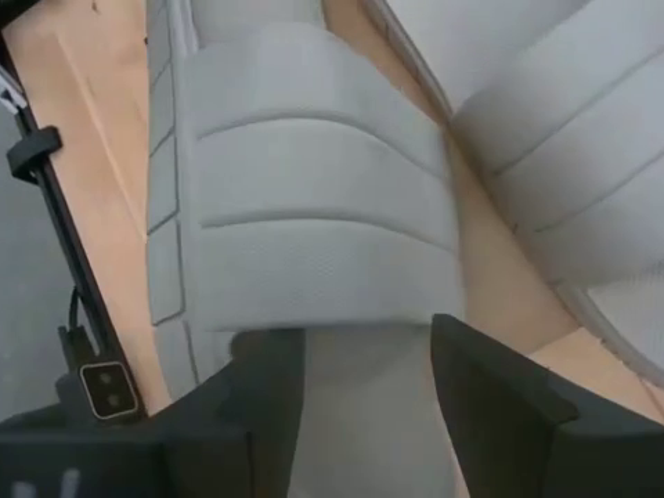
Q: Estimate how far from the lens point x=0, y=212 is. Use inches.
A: 60.4 inches.
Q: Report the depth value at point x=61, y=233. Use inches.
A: 16.5 inches.
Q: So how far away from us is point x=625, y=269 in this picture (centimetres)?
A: 12.3 centimetres.
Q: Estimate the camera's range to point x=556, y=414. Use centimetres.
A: 6.1 centimetres.
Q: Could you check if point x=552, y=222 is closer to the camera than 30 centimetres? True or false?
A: True.
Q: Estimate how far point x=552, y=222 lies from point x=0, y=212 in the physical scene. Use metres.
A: 1.857 metres.
